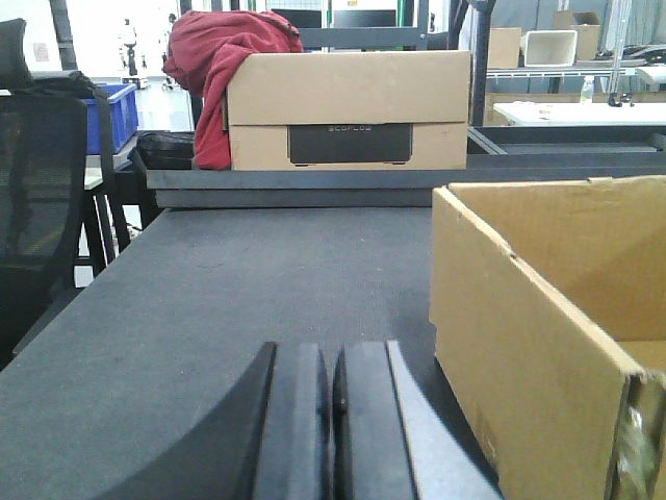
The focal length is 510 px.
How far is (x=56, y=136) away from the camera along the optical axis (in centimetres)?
103.3

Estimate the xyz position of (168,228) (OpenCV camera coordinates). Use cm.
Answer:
(-27.2, 0.1, 91.8)

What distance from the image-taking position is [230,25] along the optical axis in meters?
0.958

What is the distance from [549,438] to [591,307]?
30.8cm

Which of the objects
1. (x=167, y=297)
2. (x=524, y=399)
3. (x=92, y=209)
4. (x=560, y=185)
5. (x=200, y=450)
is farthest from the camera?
(x=92, y=209)

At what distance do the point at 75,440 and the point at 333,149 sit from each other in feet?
2.157

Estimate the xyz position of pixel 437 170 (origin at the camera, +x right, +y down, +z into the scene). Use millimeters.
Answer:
(219, -109, 969)

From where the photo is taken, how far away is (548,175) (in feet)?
3.227

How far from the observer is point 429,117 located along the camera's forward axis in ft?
3.143

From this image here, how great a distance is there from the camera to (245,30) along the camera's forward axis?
958 mm

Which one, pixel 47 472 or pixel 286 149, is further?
pixel 286 149

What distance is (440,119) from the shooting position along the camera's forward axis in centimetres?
96.0

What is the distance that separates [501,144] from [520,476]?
1093 mm

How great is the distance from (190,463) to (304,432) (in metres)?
0.016

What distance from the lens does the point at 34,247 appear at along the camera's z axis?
3.459ft

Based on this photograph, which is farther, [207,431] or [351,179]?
[351,179]

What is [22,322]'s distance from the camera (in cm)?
104.1

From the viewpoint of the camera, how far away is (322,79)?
931 mm

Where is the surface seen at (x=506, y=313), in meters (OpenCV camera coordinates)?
(0.121, 0.056, 0.339)

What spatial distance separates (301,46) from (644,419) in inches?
36.75

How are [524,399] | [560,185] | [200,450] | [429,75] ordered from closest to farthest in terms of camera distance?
[200,450] < [524,399] < [560,185] < [429,75]

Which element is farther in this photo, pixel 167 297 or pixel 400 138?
pixel 400 138

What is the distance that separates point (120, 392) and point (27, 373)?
0.115m
